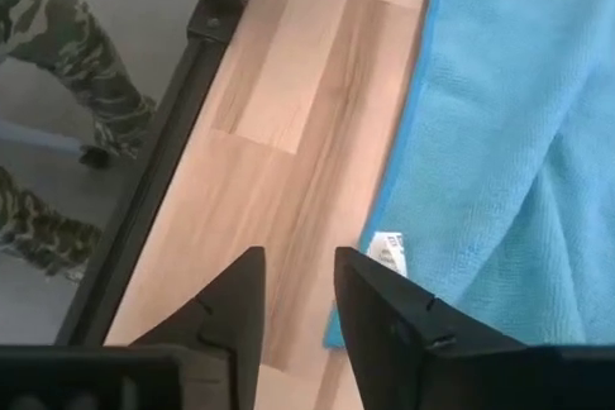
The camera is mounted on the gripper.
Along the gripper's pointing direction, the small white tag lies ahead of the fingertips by 79 millimeters.
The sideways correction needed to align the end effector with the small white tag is 49 millimeters right.
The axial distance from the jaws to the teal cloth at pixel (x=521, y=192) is 89 millimeters.
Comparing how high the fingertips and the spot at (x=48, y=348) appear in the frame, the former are higher.
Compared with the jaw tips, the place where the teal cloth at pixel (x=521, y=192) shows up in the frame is higher.
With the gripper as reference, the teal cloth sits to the right.
